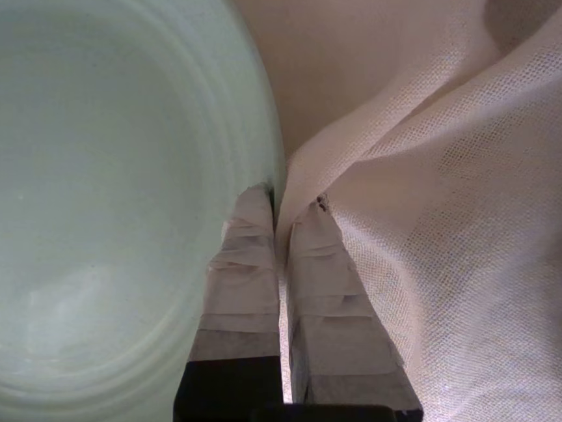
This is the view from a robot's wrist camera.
depth reading for the plate at pixel (21,195) (cm): 14.8
the spot at (165,95) / the plate at pixel (21,195) distance (cm): 6.8
viewer distance to the spot at (25,235) (cm): 15.0
estimated depth of the spot at (467,415) (cm): 14.0
the spot at (19,337) z distance from camera (cm): 15.6
d(the spot at (25,235), the spot at (19,337)) (cm): 4.2
Euclidean distance the spot at (467,415) to the spot at (113,140) (cm): 15.2
